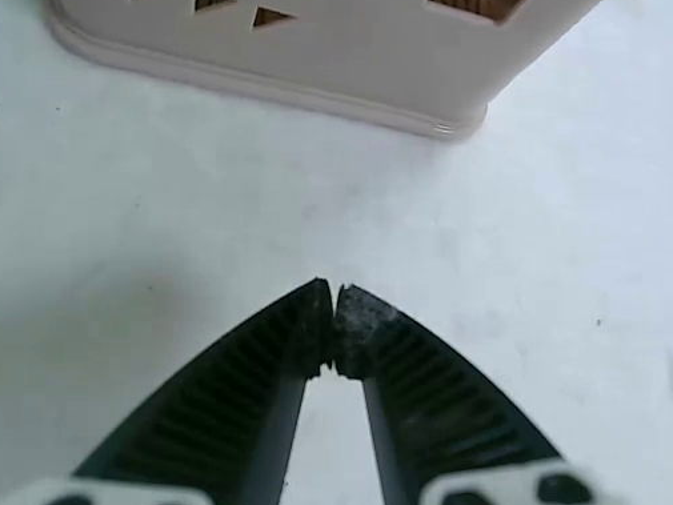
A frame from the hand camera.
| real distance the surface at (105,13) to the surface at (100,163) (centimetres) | 4.2 |
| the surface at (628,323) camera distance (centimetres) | 21.3 |
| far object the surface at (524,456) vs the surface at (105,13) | surface at (105,13) |
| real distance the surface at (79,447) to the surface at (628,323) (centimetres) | 18.0 |
